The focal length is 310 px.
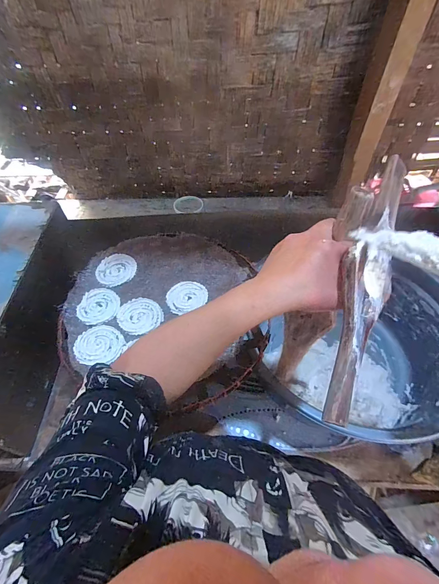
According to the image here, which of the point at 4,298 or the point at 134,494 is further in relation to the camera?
the point at 4,298

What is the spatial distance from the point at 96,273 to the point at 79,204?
0.45 metres

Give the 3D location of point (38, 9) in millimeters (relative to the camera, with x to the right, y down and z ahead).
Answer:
(-360, -558, 564)

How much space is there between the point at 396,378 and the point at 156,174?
800 mm

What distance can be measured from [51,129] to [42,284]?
47.4 centimetres

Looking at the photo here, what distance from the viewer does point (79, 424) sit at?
0.26 meters

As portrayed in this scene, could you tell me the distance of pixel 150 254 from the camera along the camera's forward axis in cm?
64.3

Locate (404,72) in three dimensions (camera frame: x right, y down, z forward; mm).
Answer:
(328, -400, 587)

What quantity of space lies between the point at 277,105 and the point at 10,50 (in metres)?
0.60

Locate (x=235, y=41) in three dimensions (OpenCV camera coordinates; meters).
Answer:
(0.027, -0.497, 0.606)

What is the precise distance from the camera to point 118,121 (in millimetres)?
748

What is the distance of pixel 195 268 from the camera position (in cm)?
62.4

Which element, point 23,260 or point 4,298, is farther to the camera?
point 23,260

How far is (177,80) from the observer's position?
26.22 inches

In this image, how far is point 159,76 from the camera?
0.66 metres

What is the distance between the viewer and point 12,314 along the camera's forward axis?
53.0cm

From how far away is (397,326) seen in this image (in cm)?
73.1

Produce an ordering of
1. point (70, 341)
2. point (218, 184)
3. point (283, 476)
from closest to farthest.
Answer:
point (283, 476) → point (70, 341) → point (218, 184)

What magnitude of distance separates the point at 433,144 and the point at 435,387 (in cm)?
60.5

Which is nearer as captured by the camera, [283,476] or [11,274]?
[283,476]

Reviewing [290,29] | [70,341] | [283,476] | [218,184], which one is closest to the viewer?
[283,476]

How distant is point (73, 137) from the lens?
2.610 feet

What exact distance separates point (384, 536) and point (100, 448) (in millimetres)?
244
